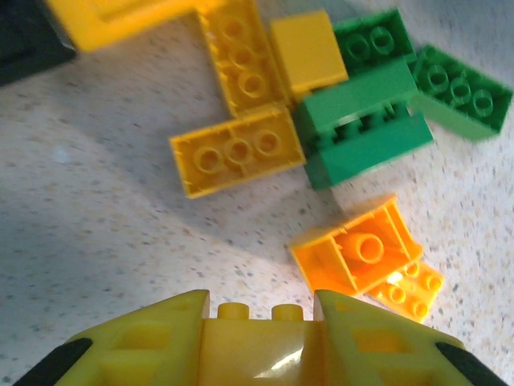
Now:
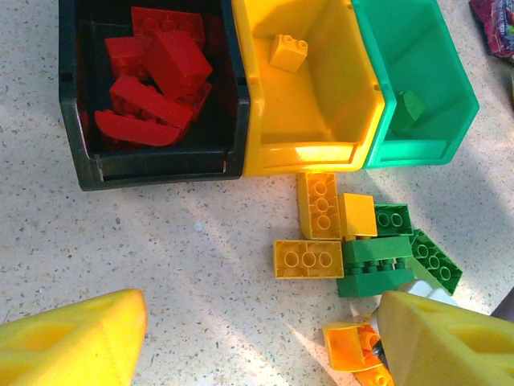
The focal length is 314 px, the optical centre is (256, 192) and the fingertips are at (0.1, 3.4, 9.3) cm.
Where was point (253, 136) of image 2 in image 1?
out of view
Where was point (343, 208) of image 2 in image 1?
[277, 50]
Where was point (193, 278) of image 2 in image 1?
[77, 232]
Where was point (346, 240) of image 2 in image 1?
[297, 101]
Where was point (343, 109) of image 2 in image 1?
out of view
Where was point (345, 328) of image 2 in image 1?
[316, 241]
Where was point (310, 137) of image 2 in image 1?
out of view
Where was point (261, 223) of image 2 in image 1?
[161, 119]
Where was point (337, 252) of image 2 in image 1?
[285, 124]
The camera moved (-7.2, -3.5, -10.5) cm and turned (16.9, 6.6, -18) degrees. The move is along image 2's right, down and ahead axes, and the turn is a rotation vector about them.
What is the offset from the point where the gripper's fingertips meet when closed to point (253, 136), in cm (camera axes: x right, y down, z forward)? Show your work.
In image 1: out of view, so can't triangulate
Depth by eye ≈ 24.0 cm
Right of the camera = (x - centre x) × depth / focal length = (253 - 256) × 24.0 / 314 = -0.2 cm
Down from the camera = (y - centre y) × depth / focal length = (136 - 192) × 24.0 / 314 = -4.3 cm
Offset = (right, down, depth) - fingertips = (-0.2, -4.3, 24.0) - (0.1, 3.4, 9.3) = (-0.3, -7.7, 14.7) cm
Is that point where the fingertips would close? no
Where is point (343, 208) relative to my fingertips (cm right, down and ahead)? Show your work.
In image 1: (277, 50)
Lens distortion: small
Without the rotation = (277, 50) rotated by (-16.9, -6.6, 18) degrees = (266, 157)
Parallax in x = 266 - 343 = -77 px
Pixels from centre = 266 - 256 = 10 px
Depth = (focal length × move right - pixels from centre × move ahead) / parallax = (314 × (-7.2) - 10 × (-10.5)) / (-77) = (-2260.8 - (-105)) / (-77) = -2155.8 / (-77) = 28.0 cm
Right of the camera = (x - centre x) × depth / focal length = (343 - 256) × 28.0 / 314 = 7.8 cm
Down from the camera = (y - centre y) × depth / focal length = (208 - 192) × 28.0 / 314 = 1.4 cm
Offset = (right, down, depth) - fingertips = (7.8, 1.4, 28.0) - (0.1, 3.4, 9.3) = (7.7, -2.0, 18.7) cm
Is that point where the fingertips would close? no
